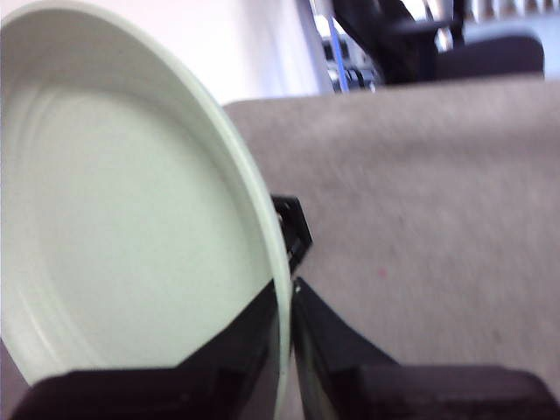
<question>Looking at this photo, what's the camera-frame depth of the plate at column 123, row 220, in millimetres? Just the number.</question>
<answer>176</answer>
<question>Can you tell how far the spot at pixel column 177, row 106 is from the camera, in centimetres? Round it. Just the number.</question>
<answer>15</answer>
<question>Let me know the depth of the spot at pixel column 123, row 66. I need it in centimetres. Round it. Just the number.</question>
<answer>15</answer>
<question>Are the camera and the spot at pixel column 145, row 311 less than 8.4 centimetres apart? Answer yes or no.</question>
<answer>No.</answer>
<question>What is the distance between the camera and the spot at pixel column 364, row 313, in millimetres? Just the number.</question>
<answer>431</answer>
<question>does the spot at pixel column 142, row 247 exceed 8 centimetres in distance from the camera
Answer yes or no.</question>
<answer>Yes.</answer>
